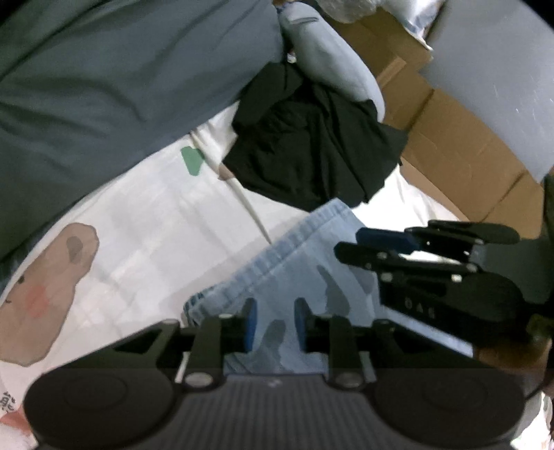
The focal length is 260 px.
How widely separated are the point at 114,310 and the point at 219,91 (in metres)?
0.288

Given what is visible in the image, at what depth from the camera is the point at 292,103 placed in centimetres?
31.6

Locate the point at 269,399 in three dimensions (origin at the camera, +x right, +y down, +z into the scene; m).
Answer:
(-0.002, 0.036, 0.054)

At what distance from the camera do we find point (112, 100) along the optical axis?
210 millimetres

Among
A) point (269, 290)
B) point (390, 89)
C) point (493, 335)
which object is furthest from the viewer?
point (390, 89)

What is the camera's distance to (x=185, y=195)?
11.23 inches

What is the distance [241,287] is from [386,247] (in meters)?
0.114

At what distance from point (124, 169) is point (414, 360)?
33.8 centimetres

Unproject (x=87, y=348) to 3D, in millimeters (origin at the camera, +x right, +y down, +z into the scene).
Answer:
(-183, 97, 186)

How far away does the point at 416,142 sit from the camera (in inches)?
21.39

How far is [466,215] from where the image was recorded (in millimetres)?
547

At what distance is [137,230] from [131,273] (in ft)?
0.164

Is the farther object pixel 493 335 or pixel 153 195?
pixel 153 195

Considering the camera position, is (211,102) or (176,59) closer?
(176,59)

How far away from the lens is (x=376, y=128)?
31.3cm

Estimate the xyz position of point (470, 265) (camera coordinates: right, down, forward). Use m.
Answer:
(0.119, 0.012, 0.130)

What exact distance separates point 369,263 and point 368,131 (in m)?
0.230

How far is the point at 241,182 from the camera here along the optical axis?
0.995 feet

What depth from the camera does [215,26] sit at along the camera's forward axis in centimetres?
22.4

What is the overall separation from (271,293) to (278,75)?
28.4 cm

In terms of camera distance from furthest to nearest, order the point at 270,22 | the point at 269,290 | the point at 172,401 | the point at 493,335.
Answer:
the point at 270,22 > the point at 269,290 > the point at 493,335 > the point at 172,401

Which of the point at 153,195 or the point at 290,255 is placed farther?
the point at 153,195

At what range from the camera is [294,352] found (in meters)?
0.188
